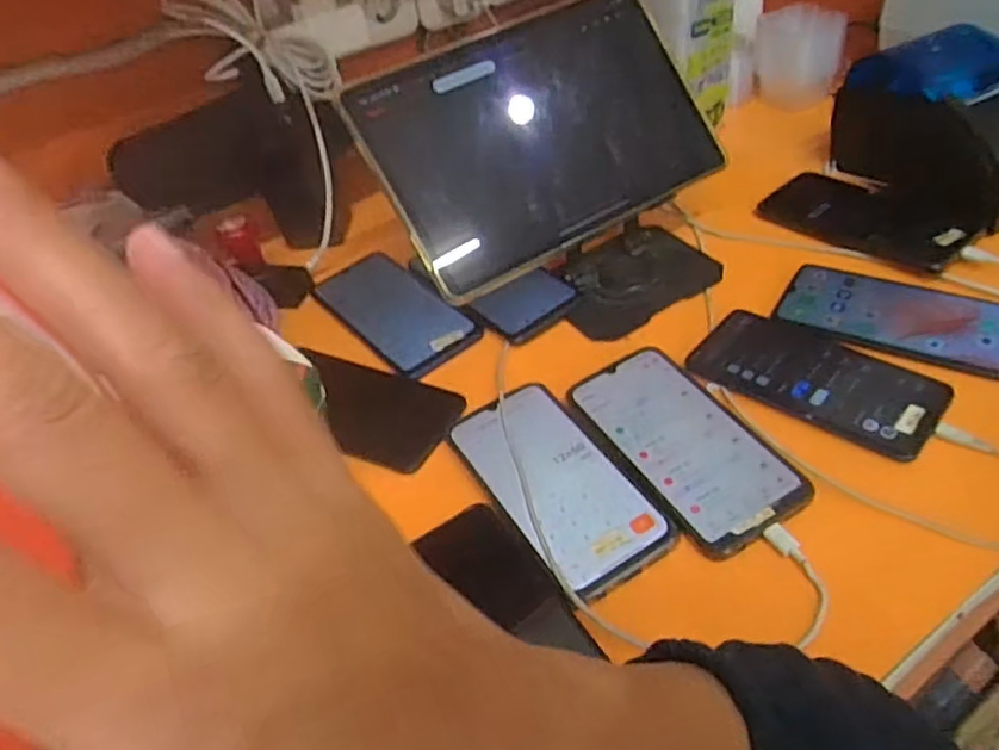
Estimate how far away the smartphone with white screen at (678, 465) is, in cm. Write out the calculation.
Opposite edges: (617, 362), (767, 529)
Physical span parallel to the image plane: about 14.5 cm
Span in pixels = sqrt((767 - 617)^2 + (529 - 362)^2) = 224 px
Focal length: about 770 px
Distance = focal length * physical span / span in pixels = 770 * 14.5 / 224 = 49.8 cm
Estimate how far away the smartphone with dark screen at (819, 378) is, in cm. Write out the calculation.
Opposite edges: (706, 336), (935, 430)
Physical span parallel to the image plane: about 17.0 cm
Span in pixels = sqrt((935 - 706)^2 + (430 - 336)^2) = 248 px
Distance = focal length * physical span / span in pixels = 770 * 17.0 / 248 = 52.8 cm
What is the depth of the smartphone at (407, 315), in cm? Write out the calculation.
Opposite edges: (344, 268), (448, 359)
Physical span parallel to the image plane: about 11.5 cm
Span in pixels = sqrt((448 - 344)^2 + (359 - 268)^2) = 138 px
Distance = focal length * physical span / span in pixels = 770 * 11.5 / 138 = 64.2 cm
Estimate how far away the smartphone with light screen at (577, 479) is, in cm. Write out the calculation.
Opposite edges: (491, 403), (634, 574)
Physical span parallel to the image plane: about 14.2 cm
Span in pixels = sqrt((634 - 491)^2 + (574 - 403)^2) = 223 px
Distance = focal length * physical span / span in pixels = 770 * 14.2 / 223 = 49.0 cm
